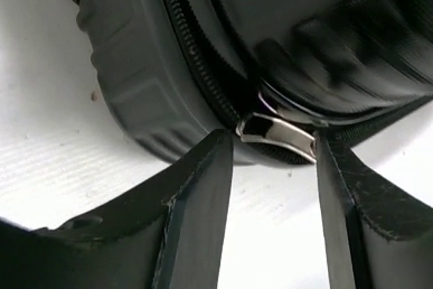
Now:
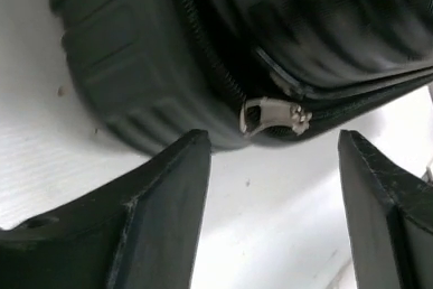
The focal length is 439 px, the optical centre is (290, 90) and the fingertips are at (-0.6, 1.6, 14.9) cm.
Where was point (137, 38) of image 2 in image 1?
[147, 62]
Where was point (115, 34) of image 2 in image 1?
[130, 55]
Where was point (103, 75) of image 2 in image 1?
[127, 95]
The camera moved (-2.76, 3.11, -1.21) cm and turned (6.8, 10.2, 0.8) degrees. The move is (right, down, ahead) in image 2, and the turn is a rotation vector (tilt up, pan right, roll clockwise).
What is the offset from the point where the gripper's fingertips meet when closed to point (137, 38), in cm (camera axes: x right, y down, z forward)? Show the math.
In image 1: (147, 62)
Lens distortion: small
With the camera's turn undone = (147, 62) rotated by (-6.8, -10.2, -0.8) degrees = (54, 117)
Shift in x = 54 - 137 = -83 px
Pixels from centre = 54 - 290 = -236 px
Depth = (focal length * move right - pixels from centre * move ahead) / shift = (439 * (-2.76) - (-236) * (-1.21)) / (-83) = (-1211.64 - 285.56) / (-83) = -1497.2 / (-83) = 18.0 cm
Right of the camera = (x - centre x) * depth / focal length = (137 - 290) * 18.0 / 439 = -6.3 cm
Down from the camera = (y - centre y) * depth / focal length = (38 - 90) * 18.0 / 439 = -2.1 cm
Offset = (right, down, depth) - fingertips = (-6.3, -2.1, 18.0) - (-0.6, 1.6, 14.9) = (-5.7, -3.7, 3.1) cm
Between the fingers? no
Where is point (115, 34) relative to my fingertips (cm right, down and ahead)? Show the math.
In image 1: (130, 55)
Lens distortion: small
With the camera's turn undone = (130, 55) rotated by (-6.8, -10.2, -0.8) degrees = (35, 110)
Shift in x = 35 - 115 = -80 px
Pixels from centre = 35 - 290 = -255 px
Depth = (focal length * move right - pixels from centre * move ahead) / shift = (439 * (-2.76) - (-255) * (-1.21)) / (-80) = (-1211.64 - 308.55) / (-80) = -1520.19 / (-80) = 19.0 cm
Right of the camera = (x - centre x) * depth / focal length = (115 - 290) * 19.0 / 439 = -7.6 cm
Down from the camera = (y - centre y) * depth / focal length = (34 - 90) * 19.0 / 439 = -2.4 cm
Offset = (right, down, depth) - fingertips = (-7.6, -2.4, 19.0) - (-0.6, 1.6, 14.9) = (-7.0, -4.0, 4.1) cm
Between the fingers? no
